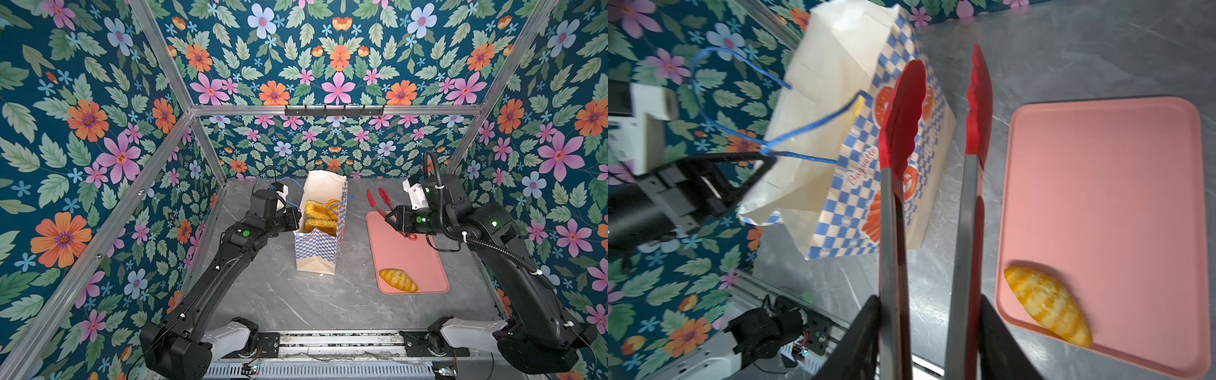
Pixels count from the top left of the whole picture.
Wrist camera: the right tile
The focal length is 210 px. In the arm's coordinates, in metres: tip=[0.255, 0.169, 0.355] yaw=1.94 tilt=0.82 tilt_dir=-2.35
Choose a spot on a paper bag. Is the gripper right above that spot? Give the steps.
Paper bag: pixel (835, 98)
Where the gripper would land: (998, 259)
Offset right in the picture ≈ -0.213 m
Offset up in the picture ≈ 0.240 m
Picture right, in the arm's axes = (cos(yaw), sin(yaw)) = (cos(1.94), sin(1.94)) = (-0.361, 0.933)
Picture up, in the arm's axes = (-sin(yaw), cos(yaw)) = (-0.933, -0.361)
Move = offset right · picture right + offset up · picture up = -0.213 · (-0.361, 0.933) + 0.240 · (-0.933, -0.361) = (-0.147, -0.285) m
Goal = tip + move = (0.255, 0.169) + (-0.147, -0.285) = (0.108, -0.116) m
Length of the move = √((-0.147)² + (-0.285)²) = 0.321 m
Lined up (within 0.02 m)? 0.321 ≥ 0.02, so no
